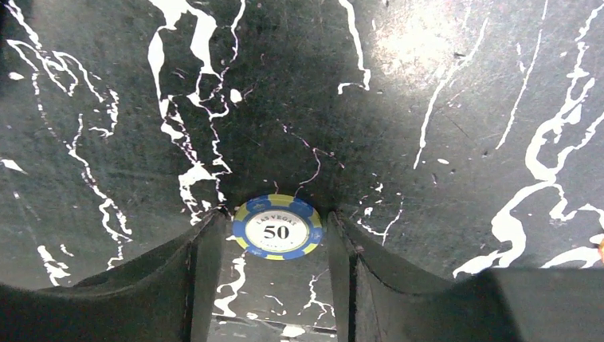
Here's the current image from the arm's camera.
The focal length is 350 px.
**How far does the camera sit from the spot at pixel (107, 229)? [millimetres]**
157

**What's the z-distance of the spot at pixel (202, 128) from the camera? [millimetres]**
123

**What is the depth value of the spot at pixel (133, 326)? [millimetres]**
61

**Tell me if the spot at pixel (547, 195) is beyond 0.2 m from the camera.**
no

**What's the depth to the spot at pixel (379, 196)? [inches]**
5.6

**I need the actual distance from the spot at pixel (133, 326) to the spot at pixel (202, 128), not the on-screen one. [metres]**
0.075

